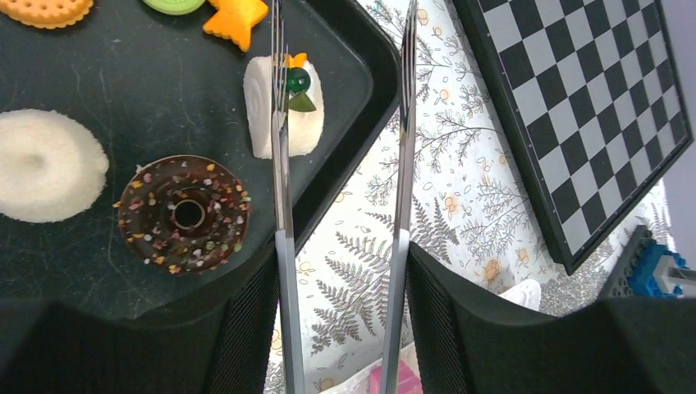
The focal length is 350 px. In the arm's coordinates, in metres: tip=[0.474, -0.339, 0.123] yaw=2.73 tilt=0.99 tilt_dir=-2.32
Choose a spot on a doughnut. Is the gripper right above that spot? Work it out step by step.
Doughnut: at (54, 162)
Spot straight below the gripper: (277, 233)
Gap right in the picture: about -0.116 m
Gap up in the picture: about 0.037 m
Picture right, in the arm's axes = (cos(yaw), sin(yaw)) = (cos(2.73), sin(2.73)) = (-0.916, 0.400)
Picture up, in the arm's axes = (-sin(yaw), cos(yaw)) = (-0.400, -0.916)
Move = gap right * picture right + gap up * picture up = -0.116 * (-0.916, 0.400) + 0.037 * (-0.400, -0.916) = (0.091, -0.080) m
Goal = tip + move = (0.474, -0.339) + (0.091, -0.080) = (0.565, -0.419) m
Length of the move = sqrt(0.091^2 + (-0.080)^2) = 0.121 m
Lined up (within 0.02 m)? 0.121 >= 0.02, so no
